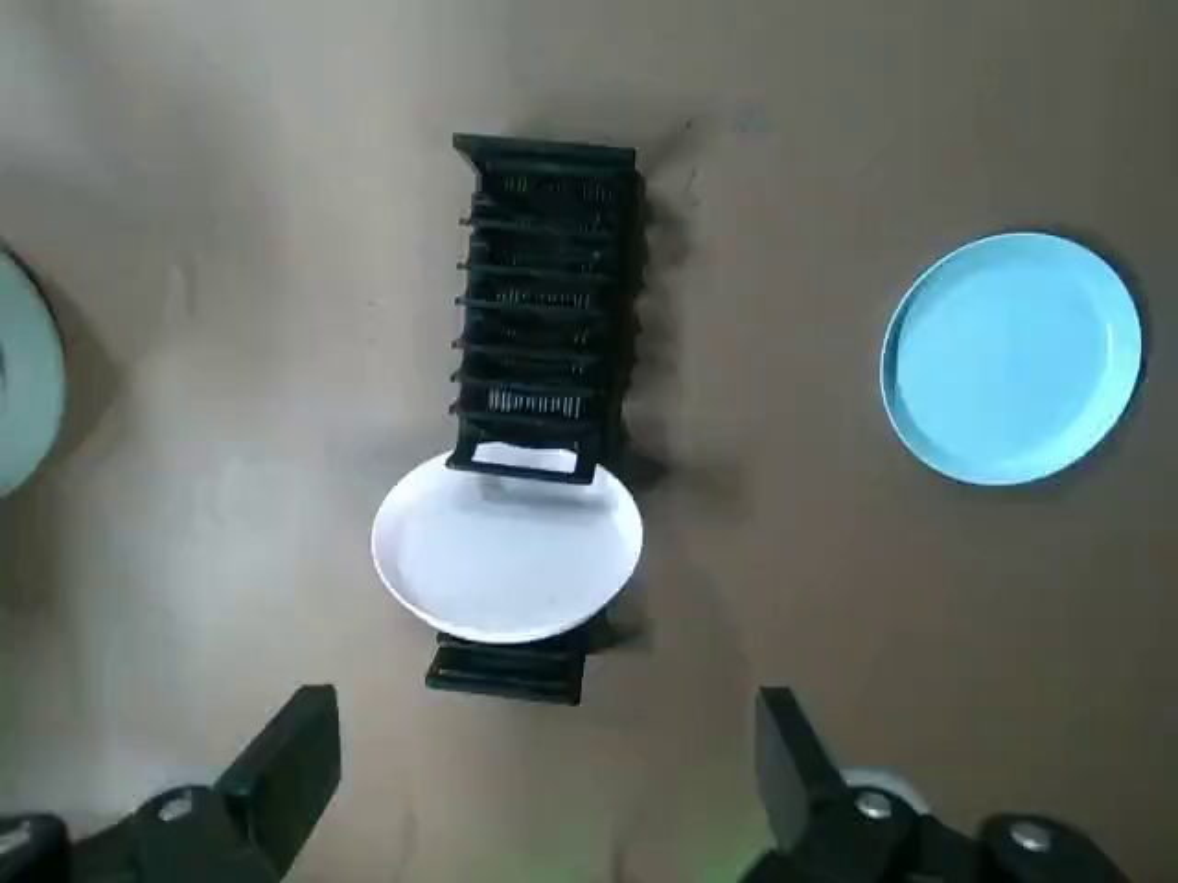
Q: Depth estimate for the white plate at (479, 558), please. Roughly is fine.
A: Roughly 0.50 metres from the viewpoint.
